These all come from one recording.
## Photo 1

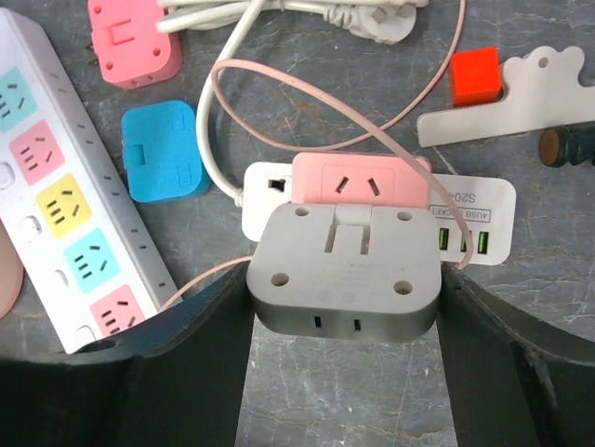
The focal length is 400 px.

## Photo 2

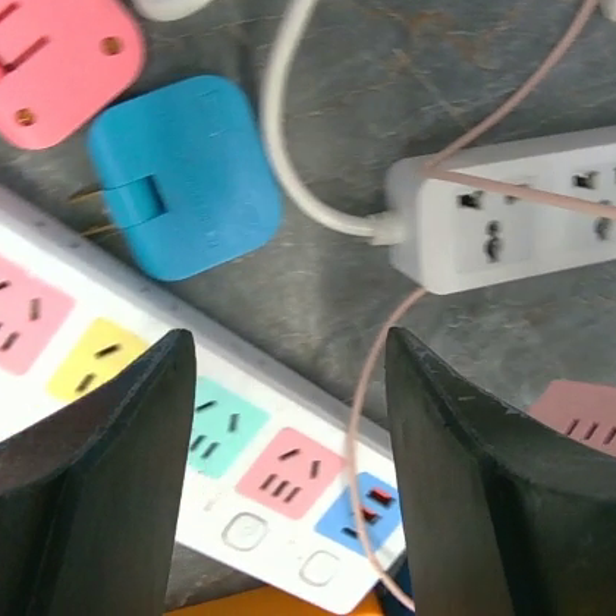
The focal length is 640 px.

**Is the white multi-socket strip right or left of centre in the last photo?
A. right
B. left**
A. right

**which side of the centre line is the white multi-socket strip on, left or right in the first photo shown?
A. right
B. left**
B. left

